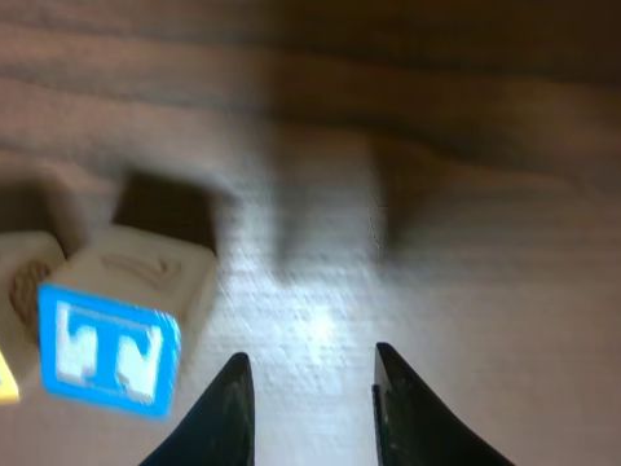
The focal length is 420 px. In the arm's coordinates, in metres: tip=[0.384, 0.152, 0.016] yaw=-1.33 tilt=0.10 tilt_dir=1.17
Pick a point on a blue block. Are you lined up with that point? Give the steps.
Blue block: at (111, 341)
Where the gripper would land: (308, 320)
Error right in the picture ≈ -0.040 m
Error up in the picture ≈ 0.013 m (measured in the arm's xy plane; from this camera angle, the point appears below the landing spot)
Picture right, in the arm's axes = (cos(yaw), sin(yaw)) = (cos(-1.33), sin(-1.33)) = (0.238, -0.971)
Picture up, in the arm's axes = (-sin(yaw), cos(yaw)) = (0.971, 0.238)
Move = error right * picture right + error up * picture up = -0.040 * (0.238, -0.971) + 0.013 * (0.971, 0.238) = (0.003, 0.042) m
Target = tip + move = (0.384, 0.152) + (0.003, 0.042) = (0.387, 0.194) m
Distance to move = sqrt(0.003^2 + 0.042^2) = 0.042 m
Lined up (within 0.02 m)? 0.042 >= 0.02, so no
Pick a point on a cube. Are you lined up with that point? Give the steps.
Cube: at (128, 297)
Where the gripper would land: (308, 320)
Error right in the picture ≈ -0.036 m
Error up in the picture ≈ 0.022 m
Picture right, in the arm's axes = (cos(yaw), sin(yaw)) = (cos(-1.33), sin(-1.33)) = (0.238, -0.971)
Picture up, in the arm's axes = (-sin(yaw), cos(yaw)) = (0.971, 0.238)
Move = error right * picture right + error up * picture up = -0.036 * (0.238, -0.971) + 0.022 * (0.971, 0.238) = (0.013, 0.040) m
Target = tip + move = (0.384, 0.152) + (0.013, 0.040) = (0.397, 0.192) m
Distance to move = sqrt(0.013^2 + 0.040^2) = 0.042 m
Lined up (within 0.02 m)? 0.042 >= 0.02, so no
